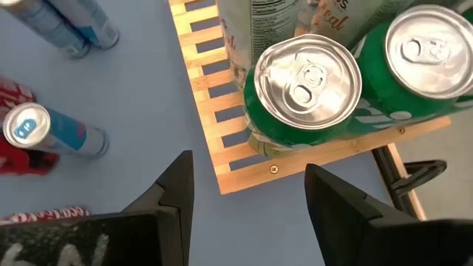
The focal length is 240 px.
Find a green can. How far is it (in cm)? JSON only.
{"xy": [303, 89], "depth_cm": 11.9}
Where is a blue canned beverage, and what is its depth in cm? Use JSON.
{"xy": [40, 129], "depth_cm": 27.1}
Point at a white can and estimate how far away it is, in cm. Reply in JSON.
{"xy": [259, 21], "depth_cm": 14.1}
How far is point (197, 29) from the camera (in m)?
0.269
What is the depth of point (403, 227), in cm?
4.9
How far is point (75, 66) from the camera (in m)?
0.428
